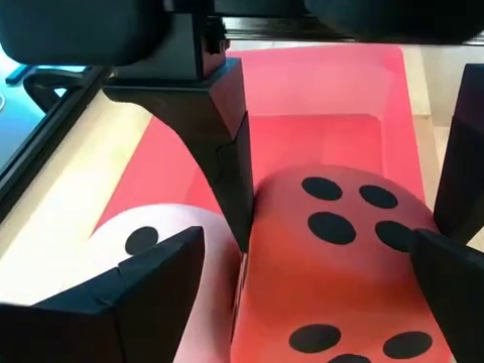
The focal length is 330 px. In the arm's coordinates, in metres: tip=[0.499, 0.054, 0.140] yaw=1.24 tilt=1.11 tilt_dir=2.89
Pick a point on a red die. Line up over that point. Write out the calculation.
Red die: pixel (334, 308)
Spot straight below the gripper: (305, 241)
Offset right in the picture ~ 0.007 m
Offset up in the picture ~ -0.022 m
Picture right, in the arm's axes = (cos(yaw), sin(yaw)) = (cos(1.24), sin(1.24)) = (0.325, 0.946)
Picture up, in the arm's axes = (-sin(yaw), cos(yaw)) = (-0.946, 0.325)
Move = offset right * picture right + offset up * picture up = 0.007 * (0.325, 0.946) + (-0.022) * (-0.946, 0.325) = (0.023, -0.001) m
Target = tip + move = (0.499, 0.054) + (0.023, -0.001) = (0.522, 0.053) m
Distance to move = sqrt(0.023**2 + (-0.001)**2) = 0.023 m
Lined up before moving (within 0.02 m)? 0.023 >= 0.02, so no
